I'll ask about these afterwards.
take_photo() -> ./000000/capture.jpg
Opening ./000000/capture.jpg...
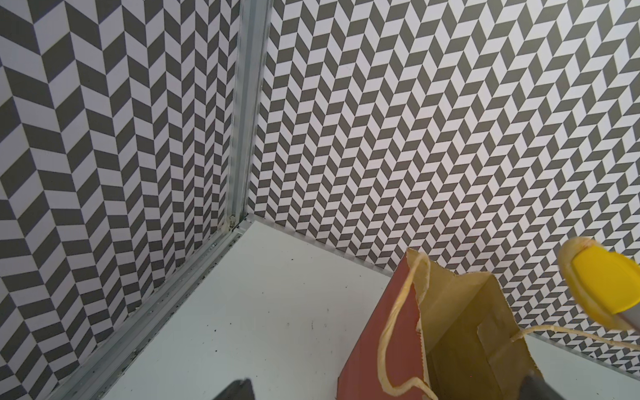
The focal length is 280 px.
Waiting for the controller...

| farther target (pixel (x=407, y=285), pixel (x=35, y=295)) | pixel (x=35, y=295) |
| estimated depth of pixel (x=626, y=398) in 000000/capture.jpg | 52.6 cm |
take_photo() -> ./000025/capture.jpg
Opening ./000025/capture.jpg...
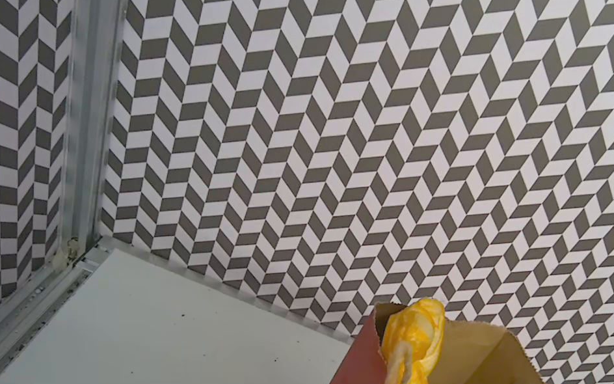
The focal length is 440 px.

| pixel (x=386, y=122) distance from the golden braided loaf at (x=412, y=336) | 27.2 cm |
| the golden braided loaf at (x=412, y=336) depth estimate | 23.8 cm |
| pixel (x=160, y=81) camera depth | 47.5 cm |
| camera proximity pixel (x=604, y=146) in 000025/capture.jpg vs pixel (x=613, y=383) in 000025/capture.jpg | pixel (x=604, y=146) in 000025/capture.jpg |
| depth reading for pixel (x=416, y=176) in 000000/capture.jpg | 49.0 cm |
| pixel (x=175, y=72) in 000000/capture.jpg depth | 36.1 cm |
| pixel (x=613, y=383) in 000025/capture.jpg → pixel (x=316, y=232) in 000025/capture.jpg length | 51.1 cm |
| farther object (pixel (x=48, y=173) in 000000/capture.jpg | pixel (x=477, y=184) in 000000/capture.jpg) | pixel (x=477, y=184) in 000000/capture.jpg |
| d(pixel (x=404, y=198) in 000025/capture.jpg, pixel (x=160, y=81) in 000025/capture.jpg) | 28.2 cm |
